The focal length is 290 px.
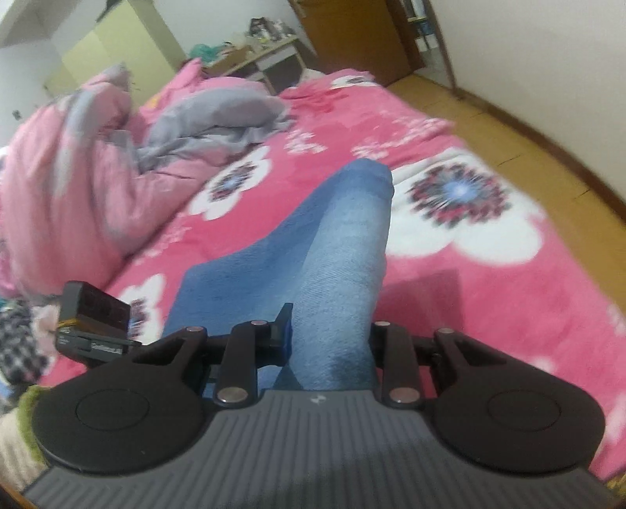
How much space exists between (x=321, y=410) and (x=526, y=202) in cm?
33.5

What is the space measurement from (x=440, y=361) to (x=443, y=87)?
2.110 metres

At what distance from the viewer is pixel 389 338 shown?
8.7 cm

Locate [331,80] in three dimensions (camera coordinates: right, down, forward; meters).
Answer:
(0.048, -0.560, 0.910)

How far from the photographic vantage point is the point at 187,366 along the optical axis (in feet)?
0.215

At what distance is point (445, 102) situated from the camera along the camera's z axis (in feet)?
5.058

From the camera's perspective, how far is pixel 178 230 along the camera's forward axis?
0.594 meters

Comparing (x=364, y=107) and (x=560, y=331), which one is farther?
(x=364, y=107)

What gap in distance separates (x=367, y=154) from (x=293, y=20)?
192.4 cm

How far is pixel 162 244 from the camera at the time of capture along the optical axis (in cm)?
58.3

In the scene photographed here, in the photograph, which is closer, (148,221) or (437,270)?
(437,270)

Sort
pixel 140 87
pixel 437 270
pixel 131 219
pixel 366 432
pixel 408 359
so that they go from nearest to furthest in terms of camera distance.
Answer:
pixel 366 432, pixel 408 359, pixel 437 270, pixel 131 219, pixel 140 87

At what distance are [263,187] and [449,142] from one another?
339mm

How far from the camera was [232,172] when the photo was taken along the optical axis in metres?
0.674

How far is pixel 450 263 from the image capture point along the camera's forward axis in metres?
0.254

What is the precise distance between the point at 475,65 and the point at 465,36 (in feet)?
0.531

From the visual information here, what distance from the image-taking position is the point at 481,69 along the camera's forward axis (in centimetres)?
106.9

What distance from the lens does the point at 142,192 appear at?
1.901 ft

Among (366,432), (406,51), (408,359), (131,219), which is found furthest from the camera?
(406,51)

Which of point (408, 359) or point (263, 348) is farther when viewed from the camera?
point (263, 348)

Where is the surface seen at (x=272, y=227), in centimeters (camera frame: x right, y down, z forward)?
(-6.9, -2.1, 43.3)

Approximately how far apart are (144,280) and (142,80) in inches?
70.32

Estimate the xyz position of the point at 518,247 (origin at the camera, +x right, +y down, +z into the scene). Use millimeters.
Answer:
(191, 6, 234)
